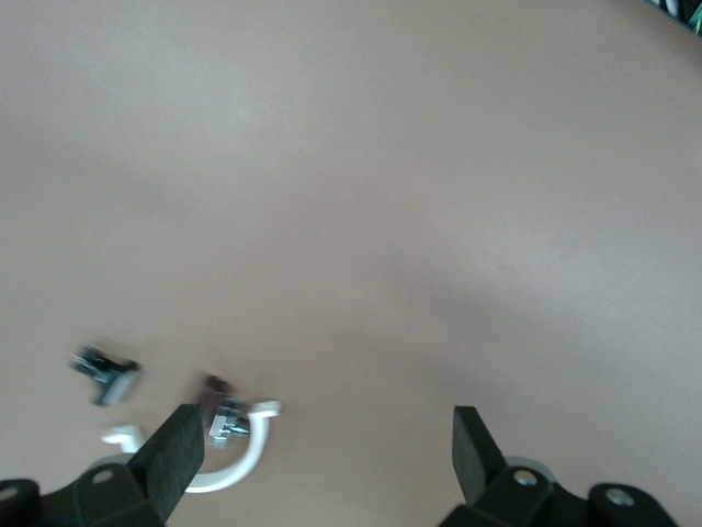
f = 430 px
Tell me how far into the scene the spot at pixel (445,357) sits, measured from the camera. (in m)
0.504

Can you see whether the spot at pixel (42,507) or the spot at pixel (520,176) is farther from the camera?
spot at pixel (520,176)

What's the depth to the spot at pixel (670,76) (m)?
0.455

How far does the camera sit from the spot at pixel (355,456) (m)?
0.524

Compute the depth of the spot at pixel (290,234) in camera coordinates. (in m)
0.470

What depth does the camera see the spot at pixel (480,282) at (m)?
0.489

